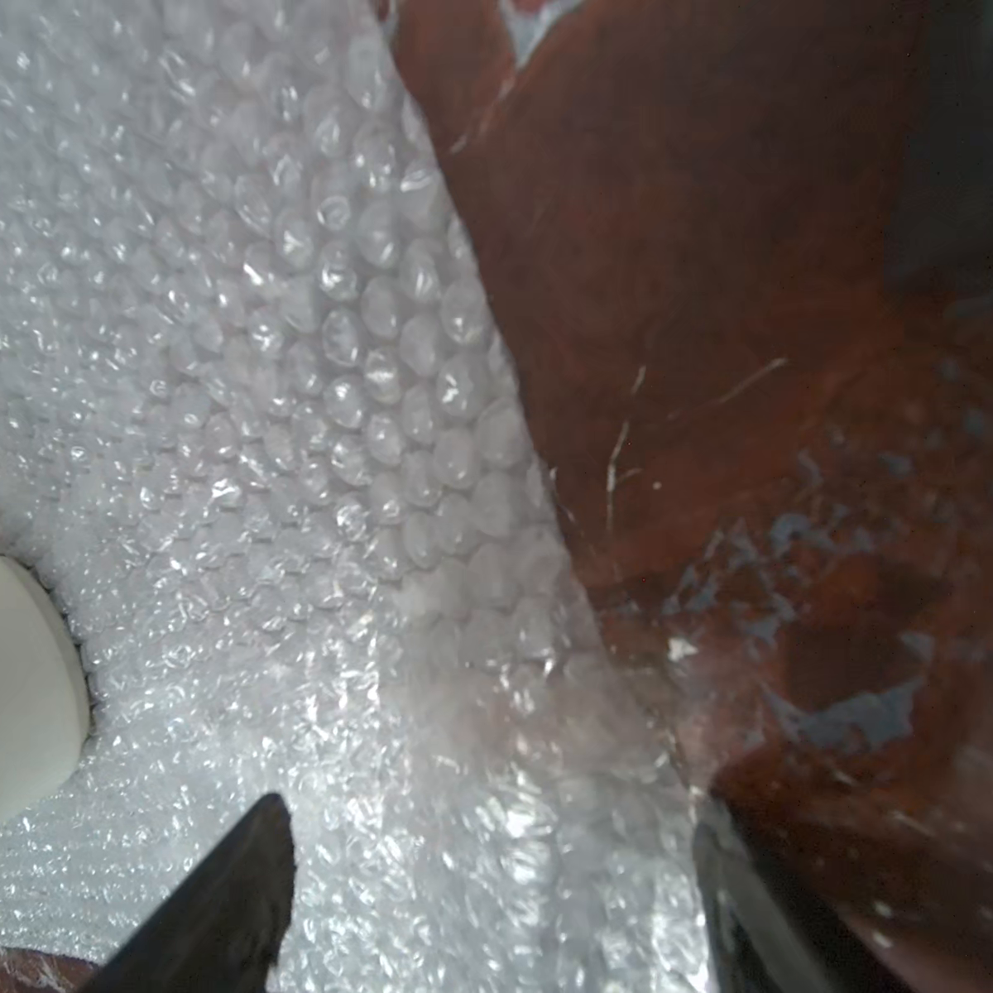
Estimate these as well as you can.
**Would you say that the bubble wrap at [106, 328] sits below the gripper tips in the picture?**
No.

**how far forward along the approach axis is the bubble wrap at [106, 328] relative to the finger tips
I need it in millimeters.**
Close to 76 mm.

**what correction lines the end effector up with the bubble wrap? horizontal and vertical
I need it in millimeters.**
About 95 mm left and 62 mm up.

